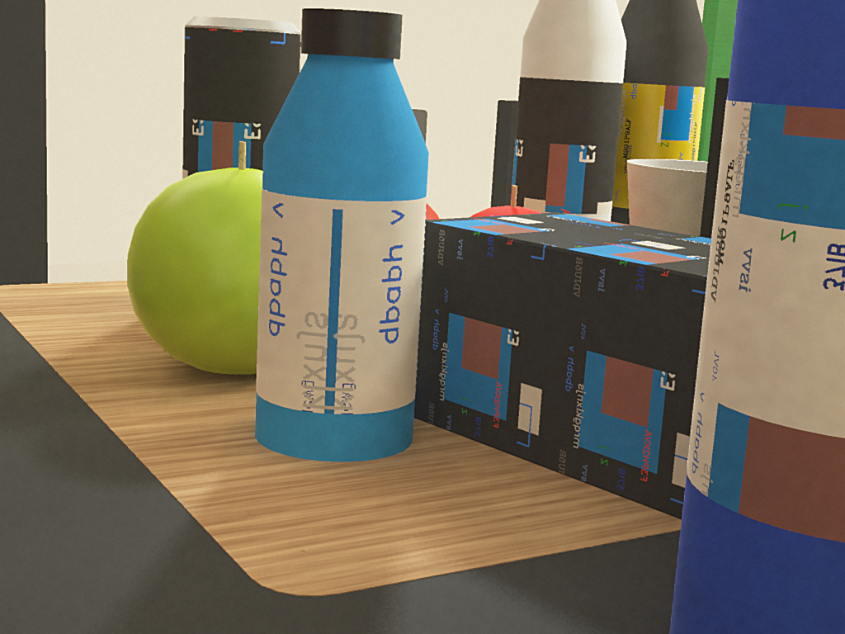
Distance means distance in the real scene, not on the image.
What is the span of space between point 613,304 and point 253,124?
25.0cm

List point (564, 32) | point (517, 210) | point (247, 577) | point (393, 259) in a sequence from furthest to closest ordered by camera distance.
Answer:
point (564, 32) > point (517, 210) > point (393, 259) > point (247, 577)

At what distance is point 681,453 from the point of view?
0.324 metres

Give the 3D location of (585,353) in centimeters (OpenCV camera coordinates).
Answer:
(4.7, 1.1, 34.6)

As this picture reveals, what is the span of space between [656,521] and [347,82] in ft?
0.497

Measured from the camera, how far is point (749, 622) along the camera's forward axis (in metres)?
0.222

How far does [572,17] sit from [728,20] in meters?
3.241

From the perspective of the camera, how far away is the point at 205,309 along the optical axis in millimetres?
411

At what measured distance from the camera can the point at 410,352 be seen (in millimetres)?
365

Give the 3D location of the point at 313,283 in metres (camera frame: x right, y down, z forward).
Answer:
(-0.032, -0.010, 0.347)

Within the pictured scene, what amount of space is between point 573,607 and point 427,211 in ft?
0.921

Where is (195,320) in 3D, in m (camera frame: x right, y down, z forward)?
(-0.079, 0.001, 0.414)

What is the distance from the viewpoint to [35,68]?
2.144 metres

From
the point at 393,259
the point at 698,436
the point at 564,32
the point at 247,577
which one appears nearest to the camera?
the point at 698,436

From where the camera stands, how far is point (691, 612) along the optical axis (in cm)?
23.6

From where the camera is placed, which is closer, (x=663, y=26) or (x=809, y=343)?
(x=809, y=343)

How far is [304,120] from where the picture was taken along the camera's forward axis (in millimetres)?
344

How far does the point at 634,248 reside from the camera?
35.6 centimetres

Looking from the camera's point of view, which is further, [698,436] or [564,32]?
[564,32]

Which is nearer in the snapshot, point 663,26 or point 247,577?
point 247,577

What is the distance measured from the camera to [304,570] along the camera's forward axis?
28.1cm

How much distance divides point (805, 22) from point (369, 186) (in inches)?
6.38

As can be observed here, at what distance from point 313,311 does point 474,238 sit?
0.196ft
